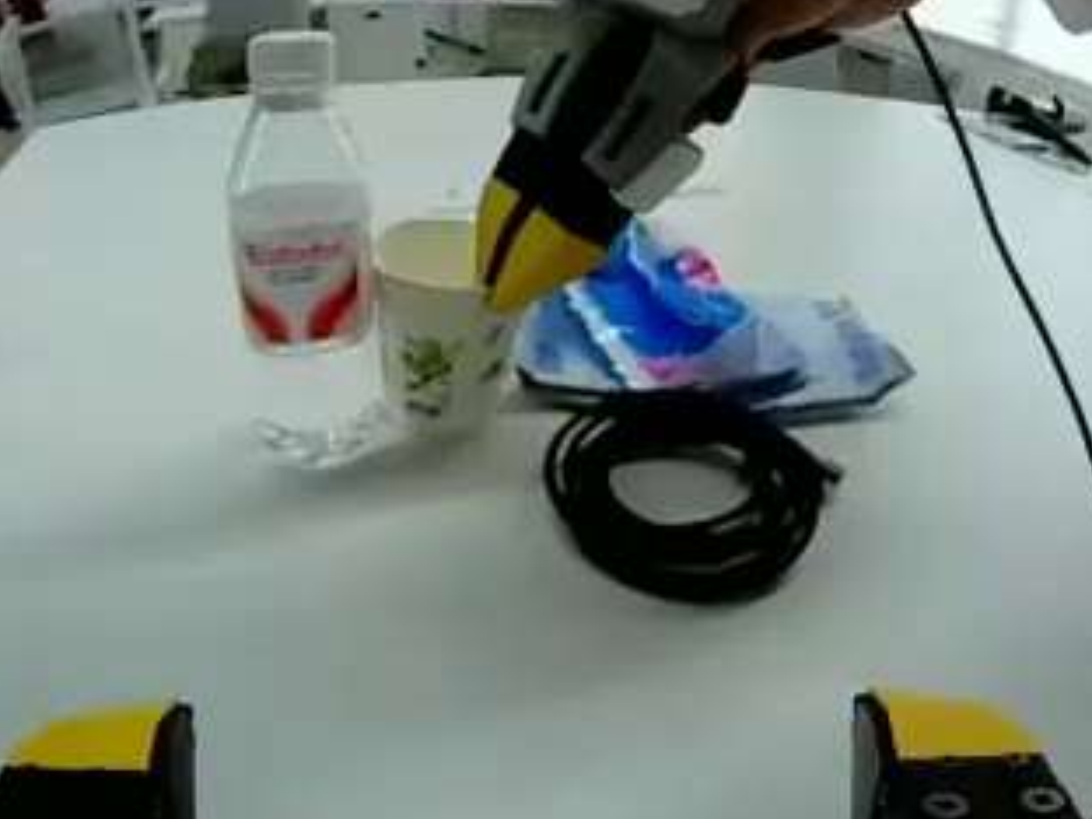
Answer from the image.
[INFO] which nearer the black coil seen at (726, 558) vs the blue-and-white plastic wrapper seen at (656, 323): The black coil
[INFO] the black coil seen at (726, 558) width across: 113 millimeters
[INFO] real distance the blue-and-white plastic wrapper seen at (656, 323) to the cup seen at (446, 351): 132 millimeters
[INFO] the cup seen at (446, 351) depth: 305 millimeters
